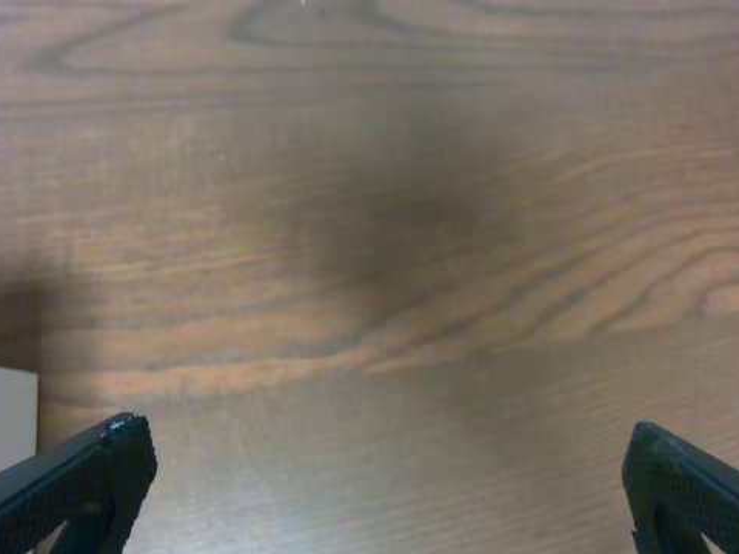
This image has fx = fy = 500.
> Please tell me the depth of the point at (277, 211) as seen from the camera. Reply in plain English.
In camera coordinates, the point at (277, 211) has a depth of 325mm.
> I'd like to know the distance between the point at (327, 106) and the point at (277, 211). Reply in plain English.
The point at (327, 106) and the point at (277, 211) sit about 87mm from each other.
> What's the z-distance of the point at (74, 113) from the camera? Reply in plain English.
The range from the camera to the point at (74, 113) is 339mm.
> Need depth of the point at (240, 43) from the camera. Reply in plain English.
The z-distance from the camera to the point at (240, 43) is 364mm.
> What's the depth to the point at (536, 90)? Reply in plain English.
The z-distance from the camera to the point at (536, 90) is 365mm.
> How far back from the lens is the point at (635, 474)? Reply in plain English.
Seen from the camera, the point at (635, 474) lies at a depth of 90mm.
